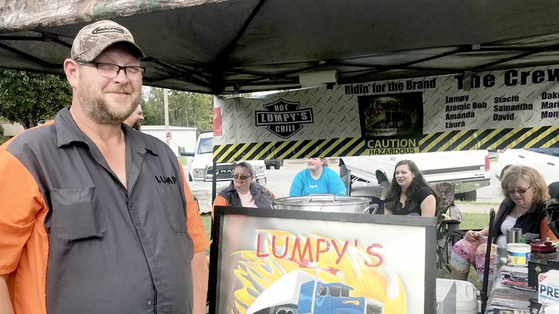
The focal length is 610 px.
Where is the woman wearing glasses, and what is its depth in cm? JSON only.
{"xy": [244, 190], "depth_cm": 498.5}
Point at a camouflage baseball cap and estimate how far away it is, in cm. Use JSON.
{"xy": [101, 40], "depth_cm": 149.8}
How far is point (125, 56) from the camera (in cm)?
155.1
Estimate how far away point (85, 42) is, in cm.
150.0
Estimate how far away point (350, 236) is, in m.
1.61
